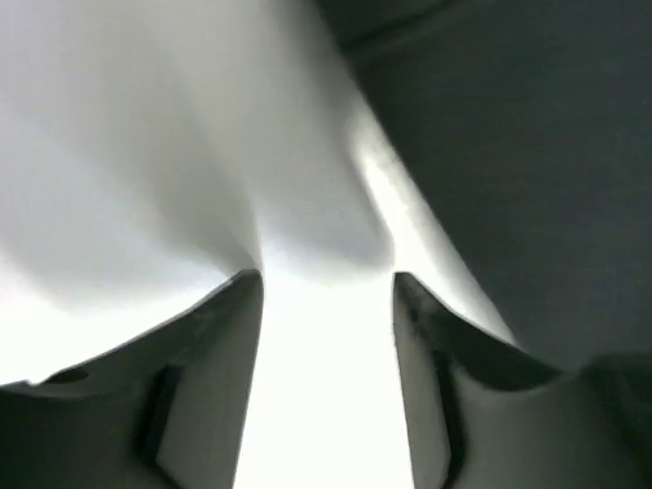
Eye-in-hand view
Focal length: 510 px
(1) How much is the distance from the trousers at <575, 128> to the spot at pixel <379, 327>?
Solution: Approximately 8.9 cm.
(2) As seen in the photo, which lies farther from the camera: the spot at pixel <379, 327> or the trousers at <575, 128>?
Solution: The spot at pixel <379, 327>.
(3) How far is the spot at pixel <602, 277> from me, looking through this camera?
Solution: Approximately 18.1 cm.
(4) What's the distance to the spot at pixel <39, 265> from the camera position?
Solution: Approximately 14.4 cm.
